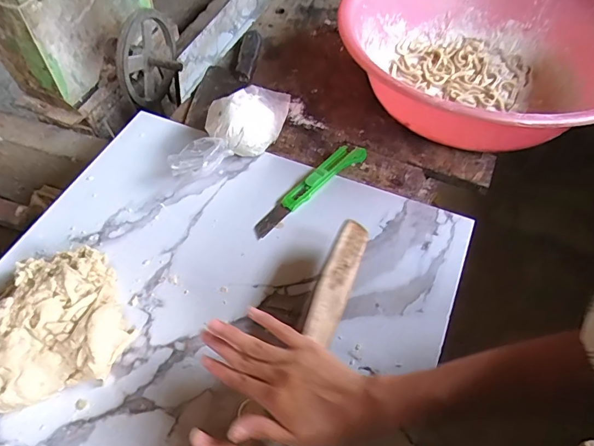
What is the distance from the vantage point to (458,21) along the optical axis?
0.749 metres

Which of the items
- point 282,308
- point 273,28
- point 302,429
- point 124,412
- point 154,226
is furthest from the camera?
point 273,28

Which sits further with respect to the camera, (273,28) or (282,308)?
(273,28)

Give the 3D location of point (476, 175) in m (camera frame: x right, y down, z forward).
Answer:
(0.247, -0.064, 0.589)

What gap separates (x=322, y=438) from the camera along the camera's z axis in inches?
13.22

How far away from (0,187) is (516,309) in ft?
5.522

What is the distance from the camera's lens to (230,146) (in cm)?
55.5

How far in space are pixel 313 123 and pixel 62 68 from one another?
1.811ft

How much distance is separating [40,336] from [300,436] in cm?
25.6

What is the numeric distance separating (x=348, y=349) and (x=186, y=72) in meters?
1.731

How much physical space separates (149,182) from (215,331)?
262 millimetres

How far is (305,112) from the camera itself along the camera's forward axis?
0.655 metres

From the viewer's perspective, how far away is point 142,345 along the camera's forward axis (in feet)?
1.433

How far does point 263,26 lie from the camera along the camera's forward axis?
2.598 feet

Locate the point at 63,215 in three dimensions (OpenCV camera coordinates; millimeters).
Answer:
(-293, -10, 529)

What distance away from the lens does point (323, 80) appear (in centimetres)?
68.5

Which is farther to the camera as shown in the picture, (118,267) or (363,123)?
(363,123)

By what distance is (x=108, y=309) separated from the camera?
40.6cm

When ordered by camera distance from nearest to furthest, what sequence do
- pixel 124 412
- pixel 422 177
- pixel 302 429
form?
pixel 302 429, pixel 124 412, pixel 422 177

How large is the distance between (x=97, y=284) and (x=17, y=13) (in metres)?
0.586

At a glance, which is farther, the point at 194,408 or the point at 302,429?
the point at 194,408

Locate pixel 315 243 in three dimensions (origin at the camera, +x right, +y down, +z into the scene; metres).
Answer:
(0.022, 0.025, 0.511)

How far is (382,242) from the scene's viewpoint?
511 millimetres
